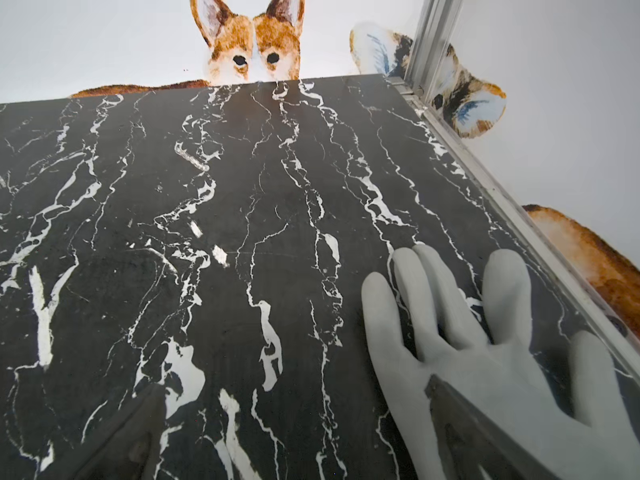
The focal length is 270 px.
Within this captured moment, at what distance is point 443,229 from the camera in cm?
22.8

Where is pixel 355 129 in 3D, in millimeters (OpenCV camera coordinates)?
(39, -118, 313)

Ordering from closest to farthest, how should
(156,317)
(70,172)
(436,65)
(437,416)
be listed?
(437,416), (156,317), (70,172), (436,65)

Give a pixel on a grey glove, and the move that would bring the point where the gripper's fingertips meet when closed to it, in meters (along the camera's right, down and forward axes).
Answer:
(486, 354), offset (0.095, 0.005, 0.055)

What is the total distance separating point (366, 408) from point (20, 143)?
0.40 metres

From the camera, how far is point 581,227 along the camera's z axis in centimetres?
26.6

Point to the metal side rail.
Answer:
(505, 199)

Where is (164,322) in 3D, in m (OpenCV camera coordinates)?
(-0.100, 0.049, 0.164)

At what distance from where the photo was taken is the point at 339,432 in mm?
138

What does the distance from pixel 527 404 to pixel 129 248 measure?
0.857ft

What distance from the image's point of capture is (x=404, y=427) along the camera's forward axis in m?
0.13

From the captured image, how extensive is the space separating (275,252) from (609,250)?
0.28 m

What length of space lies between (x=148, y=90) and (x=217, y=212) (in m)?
0.29

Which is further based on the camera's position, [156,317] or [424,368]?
[156,317]

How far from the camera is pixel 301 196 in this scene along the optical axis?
242 millimetres

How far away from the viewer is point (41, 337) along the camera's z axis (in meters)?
0.15

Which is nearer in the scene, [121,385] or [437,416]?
[437,416]

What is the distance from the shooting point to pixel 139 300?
171 millimetres

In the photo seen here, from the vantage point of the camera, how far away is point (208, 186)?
240mm
